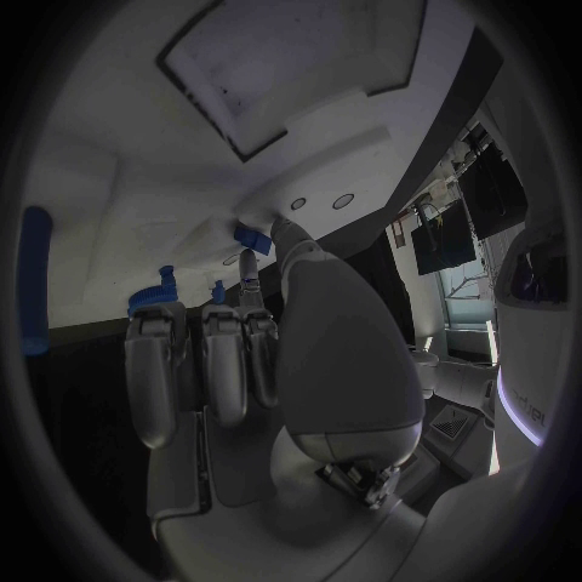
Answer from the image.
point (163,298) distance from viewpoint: 15.0 cm
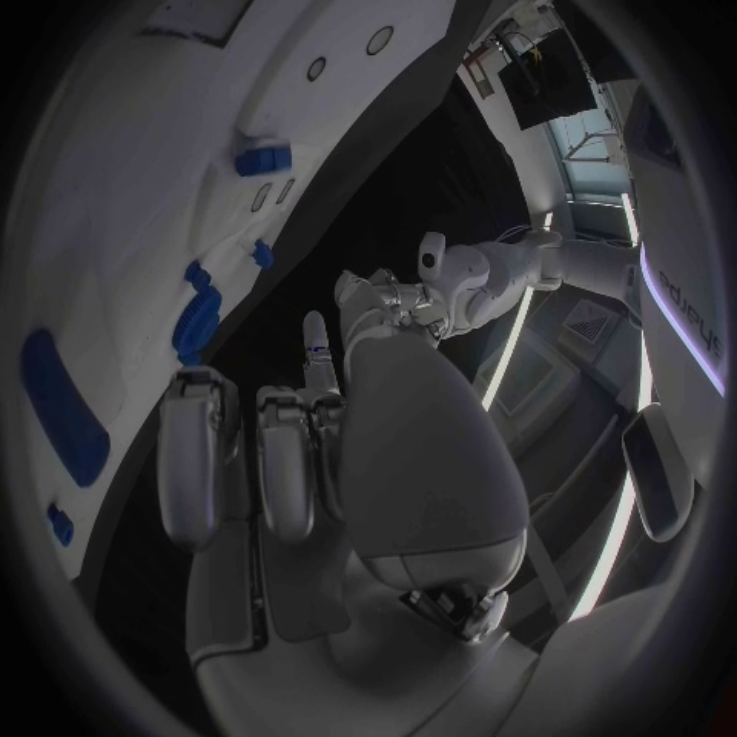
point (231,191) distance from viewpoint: 9.1 cm
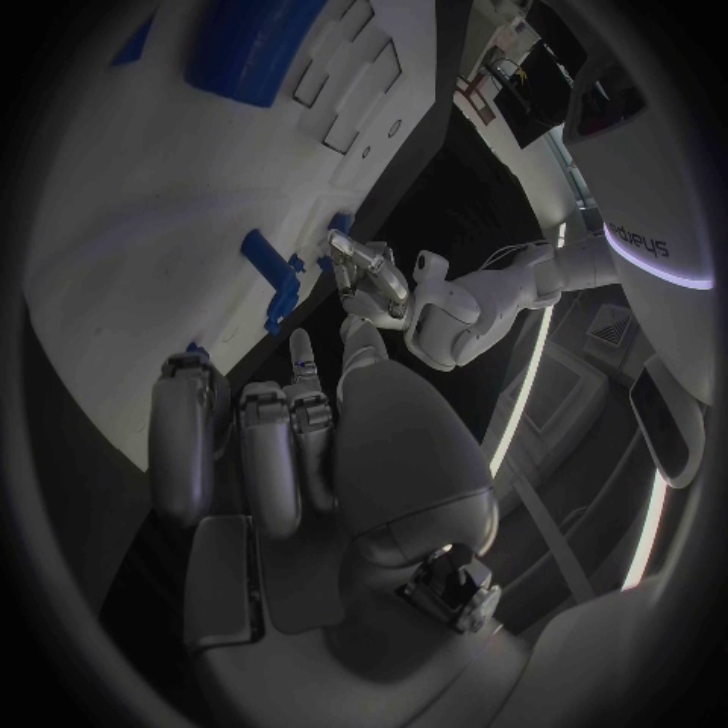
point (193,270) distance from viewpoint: 8.4 cm
